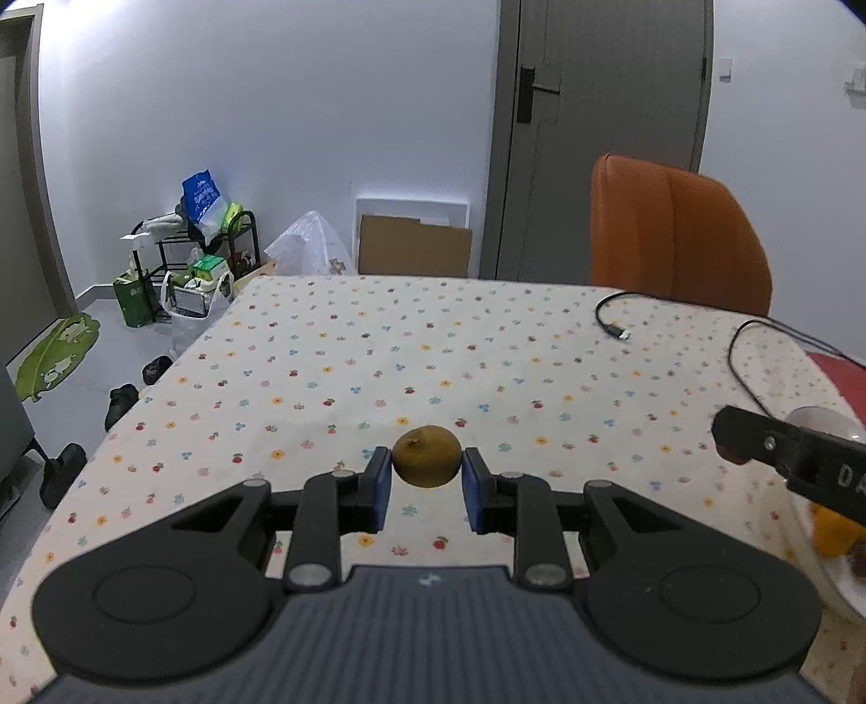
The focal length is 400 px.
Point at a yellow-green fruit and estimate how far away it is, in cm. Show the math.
Position in the image: (425, 458)
Edges: (426, 425), (426, 487)
Size in pixels = 487 - 425 = 62 px
Actual size ≈ 2.3 cm
Distance from the camera = focal length * actual size / size in pixels = 400 * 2.3 / 62 = 14.8 cm
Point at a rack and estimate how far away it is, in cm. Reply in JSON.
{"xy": [190, 235], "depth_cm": 148.7}
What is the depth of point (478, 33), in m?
1.118
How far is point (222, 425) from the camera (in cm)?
24.4
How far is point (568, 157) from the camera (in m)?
1.359
